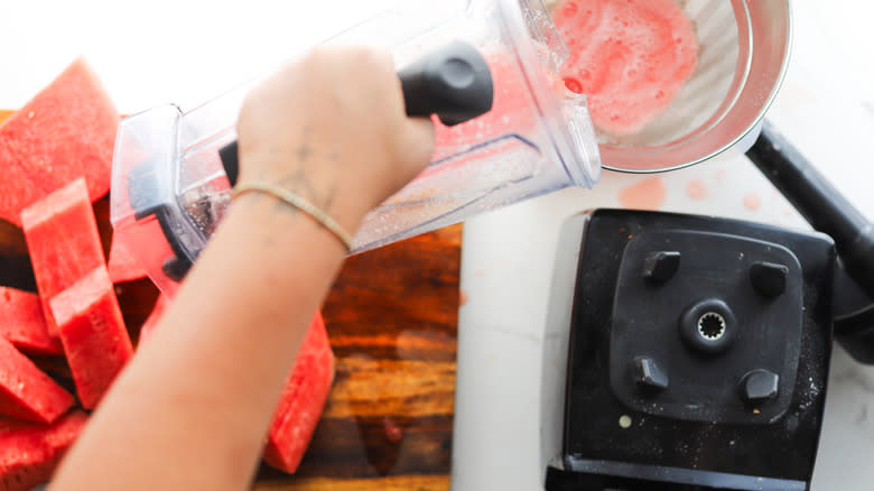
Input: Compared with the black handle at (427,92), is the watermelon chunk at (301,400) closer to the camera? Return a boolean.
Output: false
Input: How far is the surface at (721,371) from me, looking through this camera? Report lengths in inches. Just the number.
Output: 21.8
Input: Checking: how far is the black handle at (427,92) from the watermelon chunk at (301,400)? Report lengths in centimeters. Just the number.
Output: 32.7
